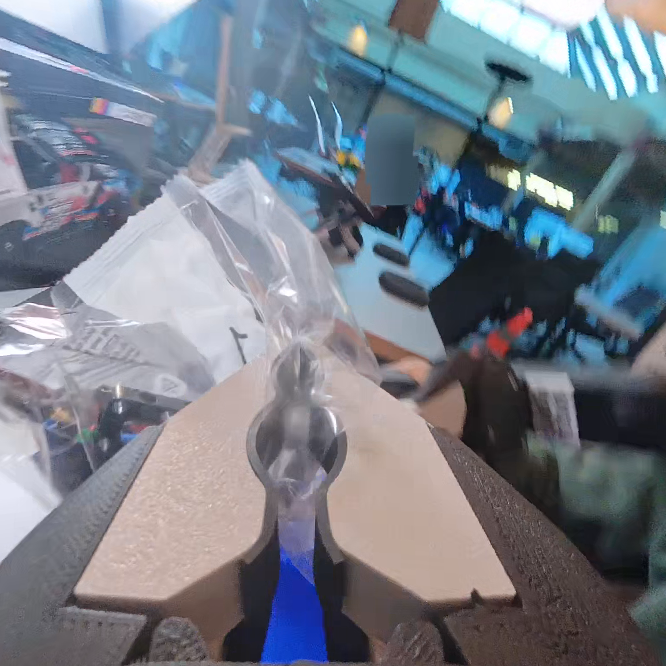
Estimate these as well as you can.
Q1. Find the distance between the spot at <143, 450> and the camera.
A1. about 84 millimeters

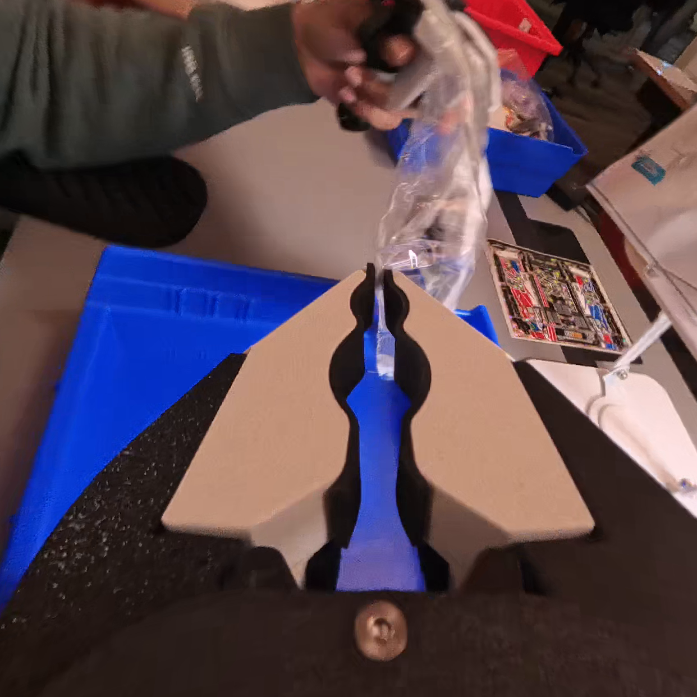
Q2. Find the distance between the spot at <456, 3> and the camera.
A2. about 282 millimeters

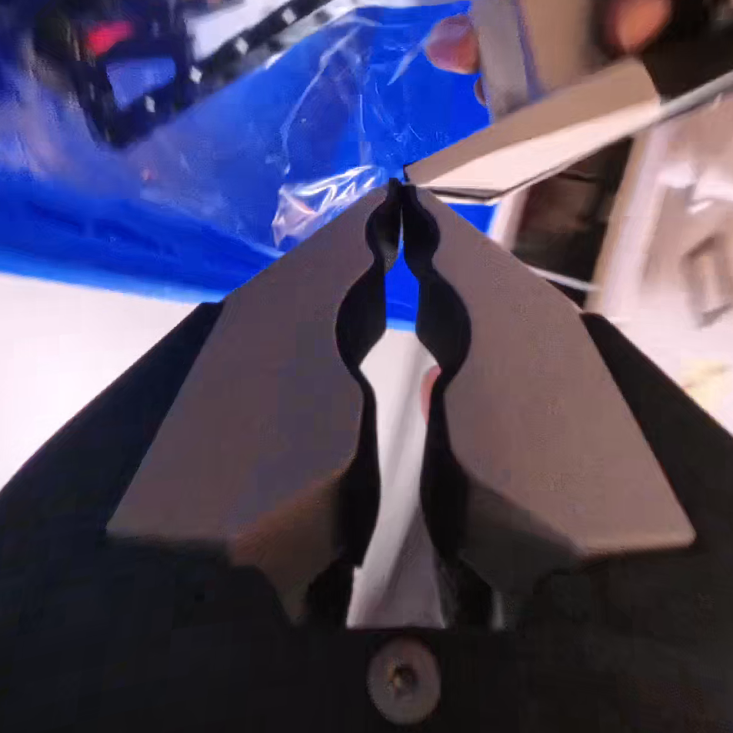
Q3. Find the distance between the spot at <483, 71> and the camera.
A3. about 168 millimeters

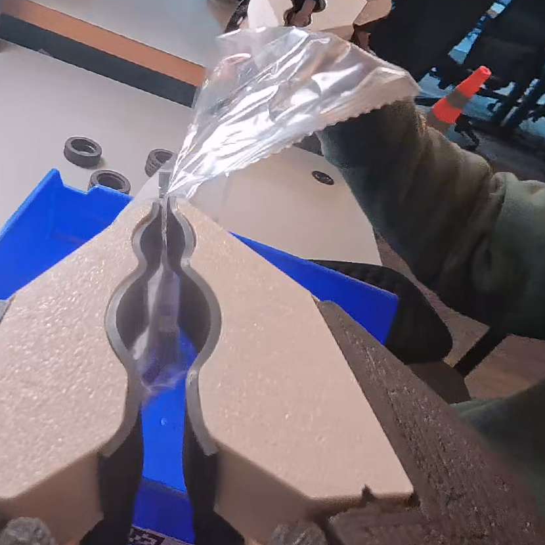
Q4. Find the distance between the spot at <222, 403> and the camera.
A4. about 77 millimeters

